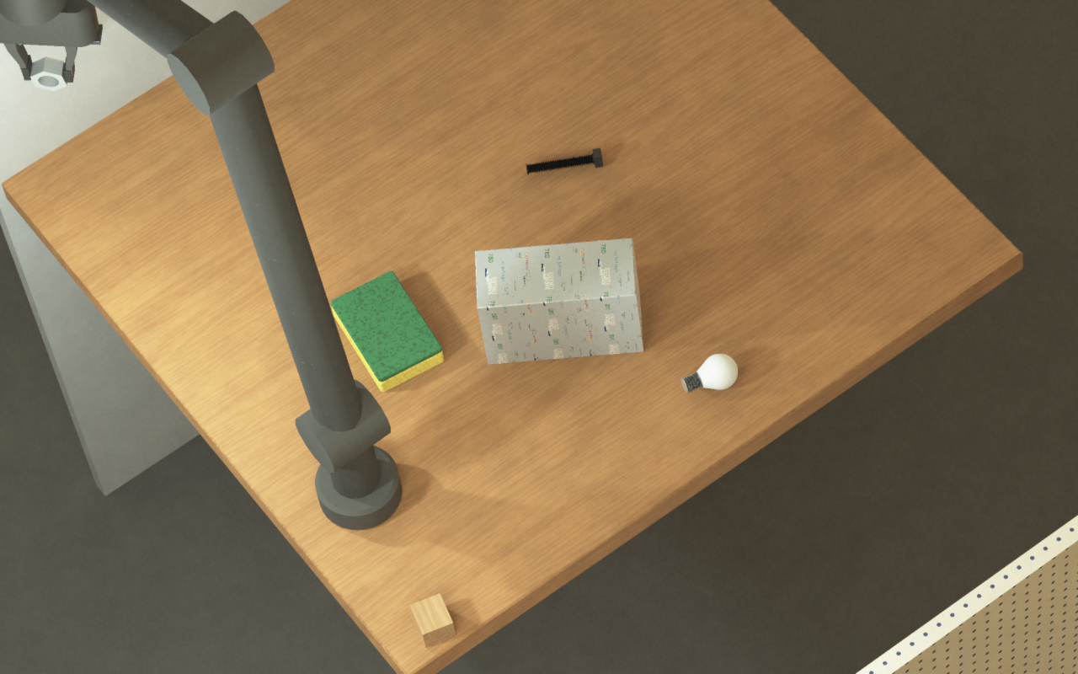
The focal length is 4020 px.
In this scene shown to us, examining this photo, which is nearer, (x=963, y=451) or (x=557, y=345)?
(x=557, y=345)

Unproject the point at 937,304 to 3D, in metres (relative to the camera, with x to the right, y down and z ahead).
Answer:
(0.392, -0.032, 3.947)

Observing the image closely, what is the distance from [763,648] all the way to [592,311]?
72.9cm

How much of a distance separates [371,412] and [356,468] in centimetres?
7.4

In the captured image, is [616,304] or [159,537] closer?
[616,304]

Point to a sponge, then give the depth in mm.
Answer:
(387, 331), 3959 mm

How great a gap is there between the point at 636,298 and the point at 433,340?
0.22 metres

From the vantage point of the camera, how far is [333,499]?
385.1cm

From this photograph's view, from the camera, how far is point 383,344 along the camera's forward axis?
3.95m

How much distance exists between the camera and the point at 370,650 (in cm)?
452.2

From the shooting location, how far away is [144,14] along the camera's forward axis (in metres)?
3.44

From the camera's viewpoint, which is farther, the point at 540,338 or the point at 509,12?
the point at 509,12

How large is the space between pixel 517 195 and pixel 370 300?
19.9 cm

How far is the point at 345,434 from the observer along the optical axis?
3.75 m

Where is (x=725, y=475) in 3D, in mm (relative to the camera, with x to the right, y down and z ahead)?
(214, 159, 4601)

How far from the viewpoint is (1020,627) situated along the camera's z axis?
372.5 cm

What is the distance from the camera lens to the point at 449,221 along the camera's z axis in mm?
4053

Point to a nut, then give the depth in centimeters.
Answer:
[48, 74], 393.1 centimeters

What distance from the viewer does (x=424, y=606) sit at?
3.79 meters
